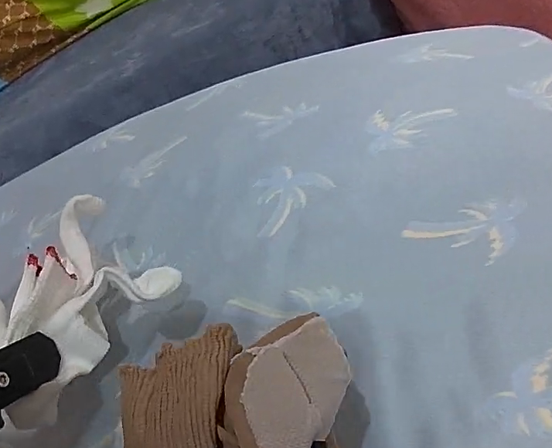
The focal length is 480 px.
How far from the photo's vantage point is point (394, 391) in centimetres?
15.4

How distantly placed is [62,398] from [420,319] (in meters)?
0.165

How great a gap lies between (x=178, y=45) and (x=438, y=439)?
539mm

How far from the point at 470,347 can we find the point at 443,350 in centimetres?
1.0

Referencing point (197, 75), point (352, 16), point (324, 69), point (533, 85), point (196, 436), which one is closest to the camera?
point (196, 436)

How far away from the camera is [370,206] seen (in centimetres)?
22.3

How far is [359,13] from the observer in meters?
0.602

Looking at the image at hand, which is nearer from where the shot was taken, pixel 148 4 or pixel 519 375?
pixel 519 375

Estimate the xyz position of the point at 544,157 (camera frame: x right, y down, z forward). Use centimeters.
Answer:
(13.3, -4.1, 21.5)

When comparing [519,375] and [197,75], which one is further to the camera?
[197,75]

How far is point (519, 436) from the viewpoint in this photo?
5.03 inches

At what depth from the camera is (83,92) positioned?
0.533 m

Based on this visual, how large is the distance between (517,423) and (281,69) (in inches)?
12.08

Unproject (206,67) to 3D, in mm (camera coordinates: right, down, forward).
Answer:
(-81, -190, 547)

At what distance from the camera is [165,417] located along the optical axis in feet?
0.412

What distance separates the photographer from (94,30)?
80.1cm

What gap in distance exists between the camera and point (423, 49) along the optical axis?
1.081 feet

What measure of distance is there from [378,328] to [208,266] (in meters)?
0.090

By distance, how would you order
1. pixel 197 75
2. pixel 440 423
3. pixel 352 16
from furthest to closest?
pixel 352 16 > pixel 197 75 > pixel 440 423

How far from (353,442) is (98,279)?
115mm

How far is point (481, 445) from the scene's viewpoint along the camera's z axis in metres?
0.130

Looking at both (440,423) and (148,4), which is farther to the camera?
(148,4)

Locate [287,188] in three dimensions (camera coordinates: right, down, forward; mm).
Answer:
(6, -19, 250)
